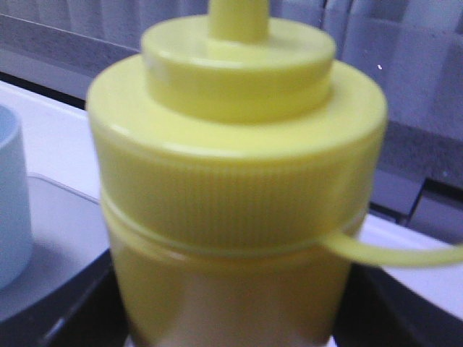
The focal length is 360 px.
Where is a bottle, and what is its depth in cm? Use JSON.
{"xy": [239, 180], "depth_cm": 5.6}
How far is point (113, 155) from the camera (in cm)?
6.3
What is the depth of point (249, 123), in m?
0.062
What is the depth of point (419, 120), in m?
0.300
